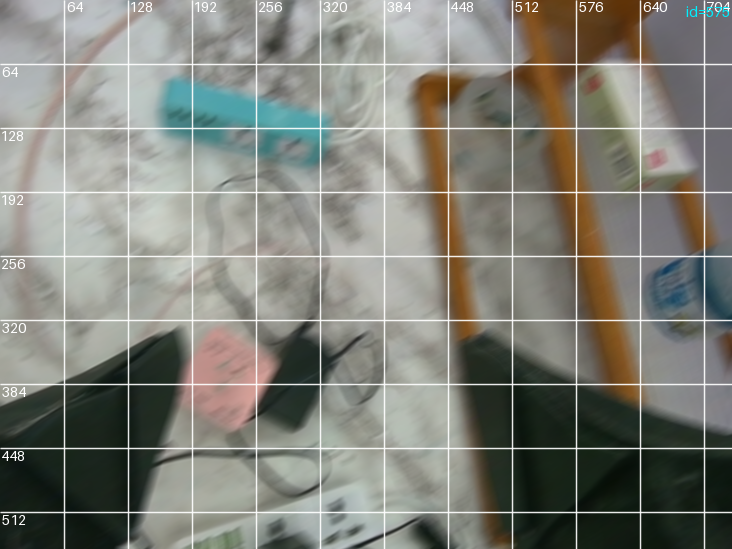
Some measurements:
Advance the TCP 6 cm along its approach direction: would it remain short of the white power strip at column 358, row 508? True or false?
false
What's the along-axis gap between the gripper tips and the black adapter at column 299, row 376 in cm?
About 11.9 cm along the axis.
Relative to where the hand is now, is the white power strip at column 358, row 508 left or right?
The white power strip at column 358, row 508? right.
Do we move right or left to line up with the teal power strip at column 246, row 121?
The teal power strip at column 246, row 121? left.
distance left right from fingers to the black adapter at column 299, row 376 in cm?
Approximately 2.9 cm to the left.
